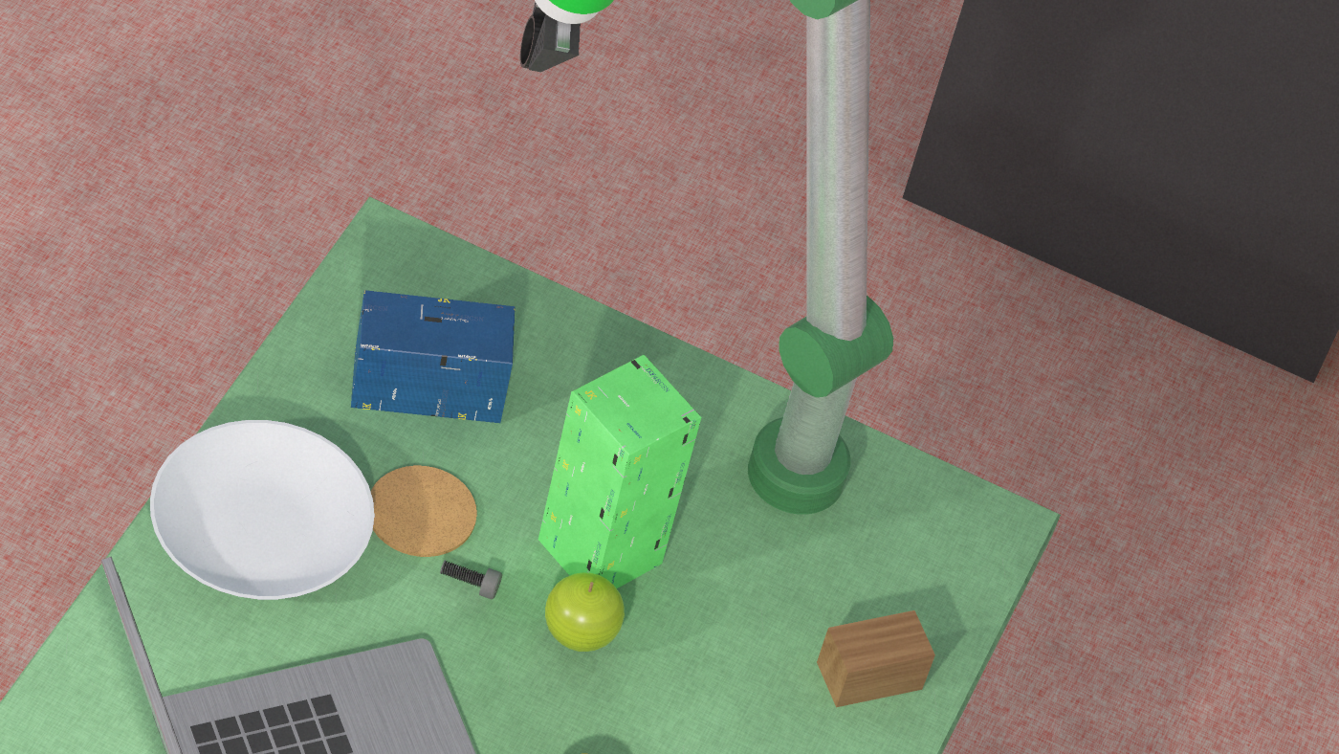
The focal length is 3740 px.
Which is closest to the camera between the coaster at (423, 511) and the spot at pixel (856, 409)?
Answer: the coaster at (423, 511)
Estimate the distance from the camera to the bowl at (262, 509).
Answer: 2.96 m
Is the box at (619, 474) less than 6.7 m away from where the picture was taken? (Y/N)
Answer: Y
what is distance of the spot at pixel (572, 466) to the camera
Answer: 2.89 m
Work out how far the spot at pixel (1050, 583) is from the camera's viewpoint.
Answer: 3.85 m
